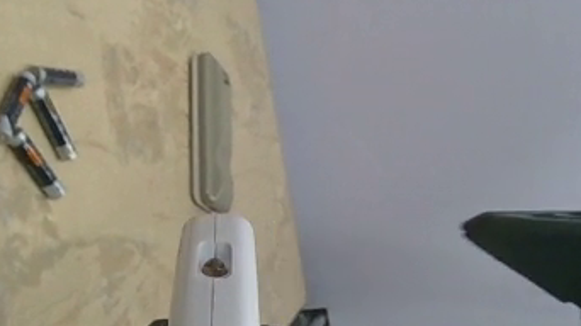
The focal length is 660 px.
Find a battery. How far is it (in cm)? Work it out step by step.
Position in the image: (22, 145)
Edges: (14, 135), (58, 197)
Apparent size = √((58 - 14)² + (197 - 135)²) = 76 px
Actual size ≈ 4.0 cm
Depth = focal length · actual size / apparent size = 660 · 4.0 / 76 = 34.7 cm
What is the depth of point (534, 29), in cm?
72.6
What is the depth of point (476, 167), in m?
0.774
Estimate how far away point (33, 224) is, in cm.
33.3
